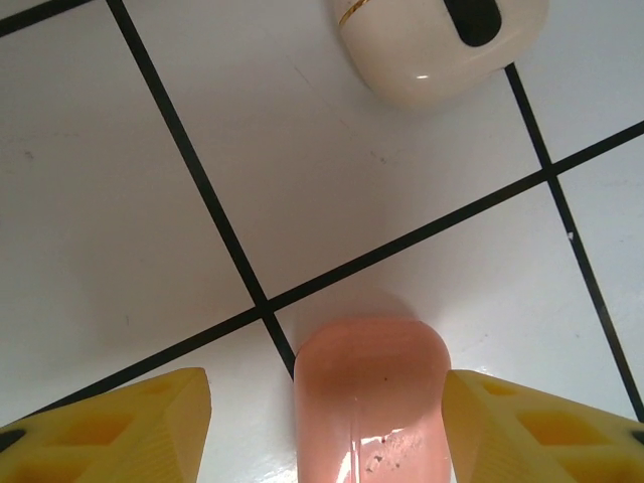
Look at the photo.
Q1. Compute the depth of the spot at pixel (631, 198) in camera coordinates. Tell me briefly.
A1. The spot at pixel (631, 198) sits 13 cm from the camera.

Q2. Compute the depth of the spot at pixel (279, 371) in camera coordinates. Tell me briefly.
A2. The spot at pixel (279, 371) sits 12 cm from the camera.

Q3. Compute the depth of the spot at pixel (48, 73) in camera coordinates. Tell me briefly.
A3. The spot at pixel (48, 73) sits 11 cm from the camera.

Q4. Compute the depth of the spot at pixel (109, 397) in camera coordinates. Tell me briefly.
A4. The spot at pixel (109, 397) sits 7 cm from the camera.

